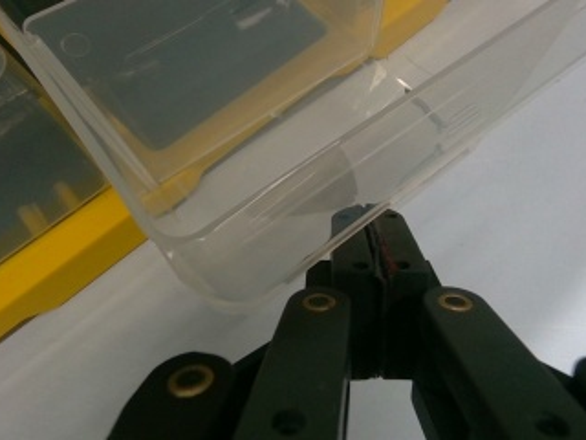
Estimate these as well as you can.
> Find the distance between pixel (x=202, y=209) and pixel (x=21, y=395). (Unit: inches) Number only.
3.9
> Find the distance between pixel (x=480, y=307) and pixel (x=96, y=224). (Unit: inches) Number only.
5.6
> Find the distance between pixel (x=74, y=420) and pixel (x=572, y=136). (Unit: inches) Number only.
9.8
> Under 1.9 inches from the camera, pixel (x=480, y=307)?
no
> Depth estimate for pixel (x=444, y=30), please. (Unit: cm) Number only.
21.5
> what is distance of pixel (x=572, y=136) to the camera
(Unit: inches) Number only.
7.2
